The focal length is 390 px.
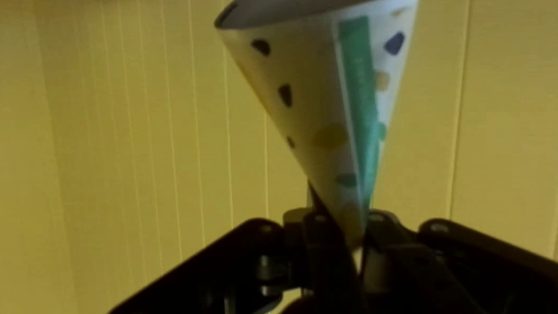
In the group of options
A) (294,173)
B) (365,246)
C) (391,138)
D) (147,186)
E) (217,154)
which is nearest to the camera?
(365,246)

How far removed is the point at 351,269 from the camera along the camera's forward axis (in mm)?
96

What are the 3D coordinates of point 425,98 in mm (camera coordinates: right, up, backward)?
(138, 56, -375)

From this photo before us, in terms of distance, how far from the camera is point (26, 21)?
0.97 metres

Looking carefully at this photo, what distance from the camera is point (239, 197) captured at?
0.60 m

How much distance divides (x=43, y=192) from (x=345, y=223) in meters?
1.16

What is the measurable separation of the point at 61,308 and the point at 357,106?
132.8cm

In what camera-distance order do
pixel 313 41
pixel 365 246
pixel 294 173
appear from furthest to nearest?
pixel 294 173
pixel 365 246
pixel 313 41

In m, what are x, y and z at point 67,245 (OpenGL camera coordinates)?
(-0.640, -0.269, -1.153)

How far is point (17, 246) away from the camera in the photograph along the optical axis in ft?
3.37

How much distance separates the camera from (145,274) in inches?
34.43

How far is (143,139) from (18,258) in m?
0.60

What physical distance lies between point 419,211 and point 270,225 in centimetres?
31.7

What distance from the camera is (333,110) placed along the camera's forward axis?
4.39 inches

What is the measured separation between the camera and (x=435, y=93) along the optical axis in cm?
36.8

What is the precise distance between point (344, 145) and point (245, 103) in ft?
1.46

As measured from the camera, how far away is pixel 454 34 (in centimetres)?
34.5

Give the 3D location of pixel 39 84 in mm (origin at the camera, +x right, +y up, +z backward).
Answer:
(-644, 194, -1015)

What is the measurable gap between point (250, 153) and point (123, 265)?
1.919ft

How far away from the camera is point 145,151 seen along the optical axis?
2.522 ft

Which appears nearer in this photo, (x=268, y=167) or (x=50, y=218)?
(x=268, y=167)

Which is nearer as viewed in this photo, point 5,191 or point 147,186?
point 147,186

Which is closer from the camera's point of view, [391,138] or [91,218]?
[391,138]
